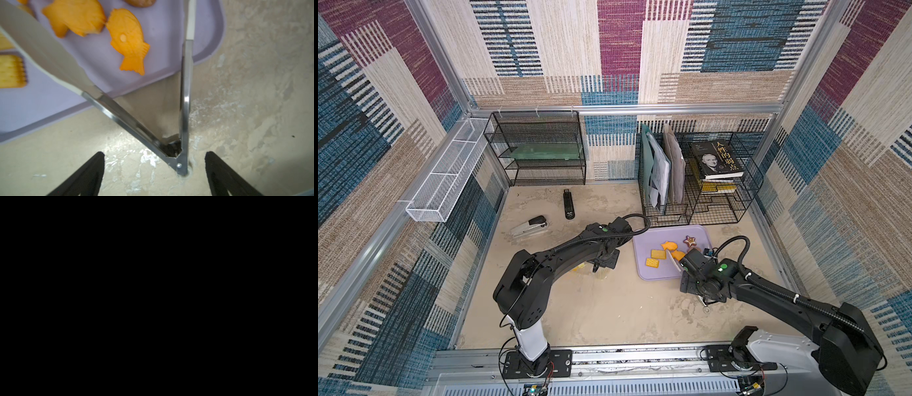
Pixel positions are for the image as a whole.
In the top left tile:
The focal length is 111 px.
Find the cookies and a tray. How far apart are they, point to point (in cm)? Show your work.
Cookies: pixel (127, 38), depth ≈ 11.2 cm
Tray: pixel (161, 33), depth ≈ 12.9 cm
Gap in the image plane ≈ 3.8 cm
Depth gap = 12.9 - 11.2 = 1.7 cm
Total distance = √(gap in the image plane² + depth gap²) = √(3.8² + 1.7²) = 4.2 cm
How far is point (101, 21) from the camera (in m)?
0.114
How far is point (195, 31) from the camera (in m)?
0.128
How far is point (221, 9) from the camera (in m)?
0.117
